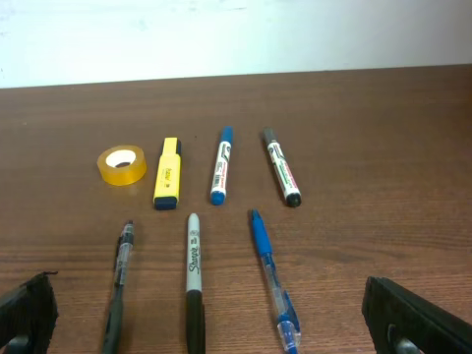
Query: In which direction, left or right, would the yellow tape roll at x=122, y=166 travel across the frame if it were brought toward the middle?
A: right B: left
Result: A
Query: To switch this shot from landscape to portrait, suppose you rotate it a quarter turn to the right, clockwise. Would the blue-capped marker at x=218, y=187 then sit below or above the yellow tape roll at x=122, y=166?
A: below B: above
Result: A
